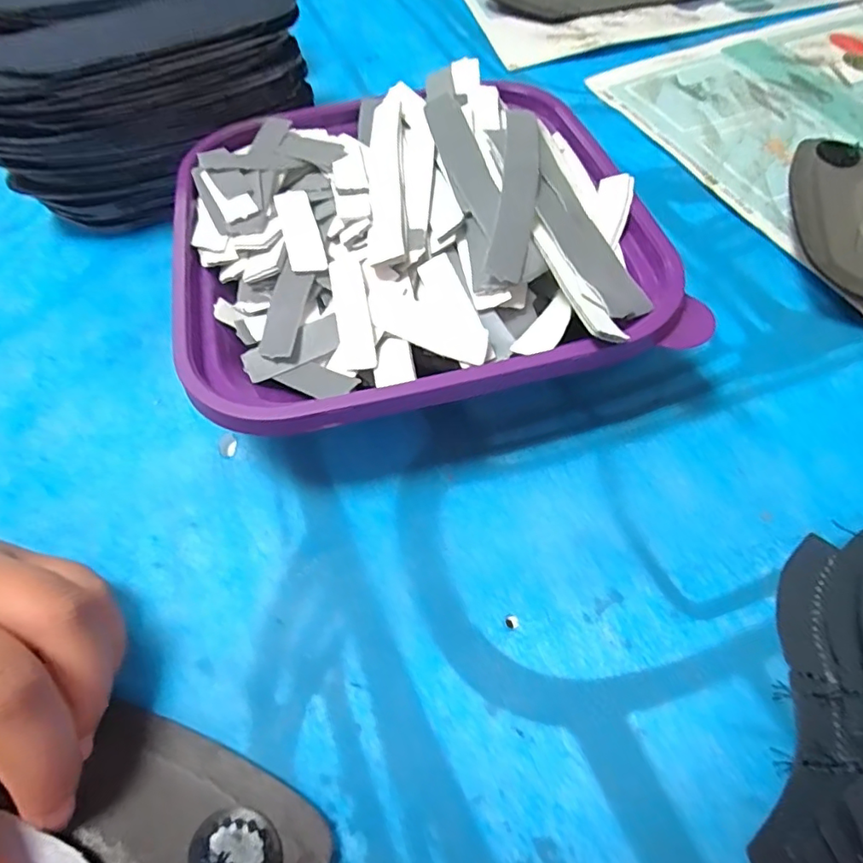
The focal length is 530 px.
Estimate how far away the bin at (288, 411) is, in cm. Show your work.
Edges: (171, 351), (673, 245)
True size ~ 22.0 cm
Size in the image = sqrt((673 - 171)**2 + (351 - 245)**2) = 513 px
Depth = focal length * true size / size in the image = 530 * 22.0 / 513 = 22.7 cm
